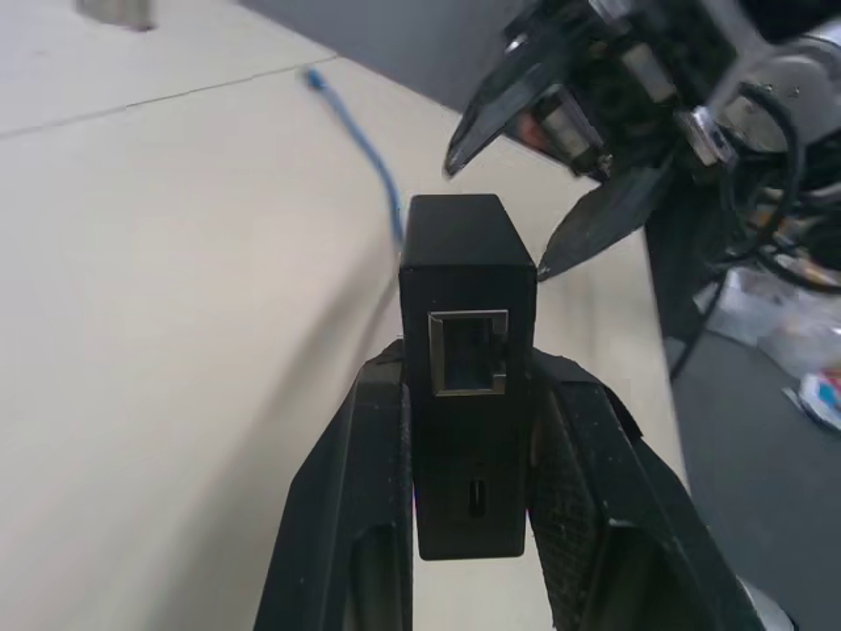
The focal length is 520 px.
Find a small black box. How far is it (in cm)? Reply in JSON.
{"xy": [468, 279], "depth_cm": 7.6}
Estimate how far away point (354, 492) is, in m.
0.062
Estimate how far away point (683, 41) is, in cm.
15.0
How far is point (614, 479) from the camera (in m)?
0.061
